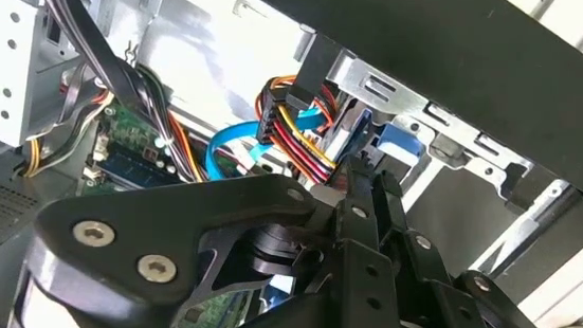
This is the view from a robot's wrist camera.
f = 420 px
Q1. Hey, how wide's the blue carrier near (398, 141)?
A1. 1.0 cm

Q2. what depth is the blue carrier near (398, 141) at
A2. 16.2 cm

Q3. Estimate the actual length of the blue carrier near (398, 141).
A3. 1.7 cm

